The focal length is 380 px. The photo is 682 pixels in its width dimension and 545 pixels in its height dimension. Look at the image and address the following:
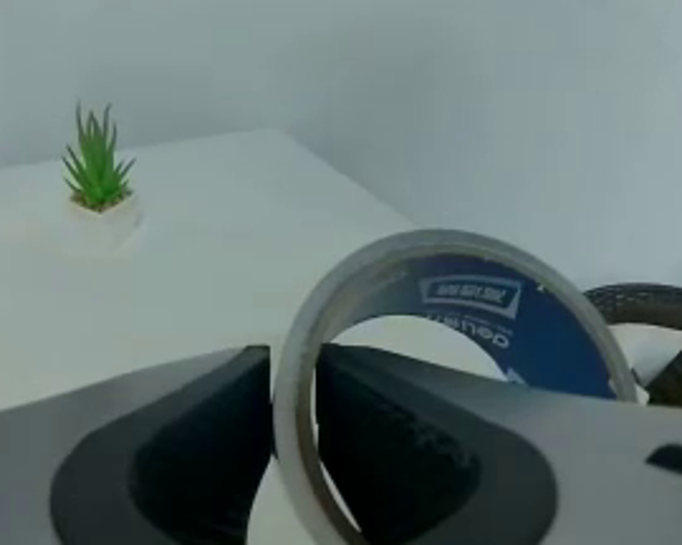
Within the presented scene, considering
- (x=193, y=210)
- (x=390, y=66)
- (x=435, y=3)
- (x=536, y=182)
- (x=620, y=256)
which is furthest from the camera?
(x=620, y=256)

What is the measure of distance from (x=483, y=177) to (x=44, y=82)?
868 mm

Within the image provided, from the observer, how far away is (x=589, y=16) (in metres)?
0.45

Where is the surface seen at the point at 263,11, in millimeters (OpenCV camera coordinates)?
(-111, -388, 472)

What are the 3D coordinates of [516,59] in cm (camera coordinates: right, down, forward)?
(27.8, -30.8, 49.9)

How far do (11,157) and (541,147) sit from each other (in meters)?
1.12

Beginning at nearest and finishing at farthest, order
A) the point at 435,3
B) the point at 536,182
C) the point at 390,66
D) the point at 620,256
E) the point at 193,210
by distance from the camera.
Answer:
the point at 193,210 → the point at 435,3 → the point at 390,66 → the point at 536,182 → the point at 620,256

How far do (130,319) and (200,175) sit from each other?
232 millimetres

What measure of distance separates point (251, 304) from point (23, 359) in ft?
0.58

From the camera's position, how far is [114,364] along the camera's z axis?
244 mm

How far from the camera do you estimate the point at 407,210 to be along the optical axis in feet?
2.23

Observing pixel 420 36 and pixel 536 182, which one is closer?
pixel 420 36

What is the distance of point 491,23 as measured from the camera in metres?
0.47

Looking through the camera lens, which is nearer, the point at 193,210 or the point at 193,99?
the point at 193,210

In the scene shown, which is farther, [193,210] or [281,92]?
[281,92]

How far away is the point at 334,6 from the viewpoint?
1.525 ft

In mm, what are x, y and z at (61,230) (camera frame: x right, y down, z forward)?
(-272, -28, 318)

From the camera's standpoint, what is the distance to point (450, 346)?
1.036 feet

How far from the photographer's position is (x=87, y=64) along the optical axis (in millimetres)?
533

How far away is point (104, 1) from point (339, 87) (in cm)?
44.1

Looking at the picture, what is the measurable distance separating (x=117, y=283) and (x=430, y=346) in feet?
0.85

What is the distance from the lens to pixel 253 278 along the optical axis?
334mm

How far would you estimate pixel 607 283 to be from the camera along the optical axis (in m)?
0.77
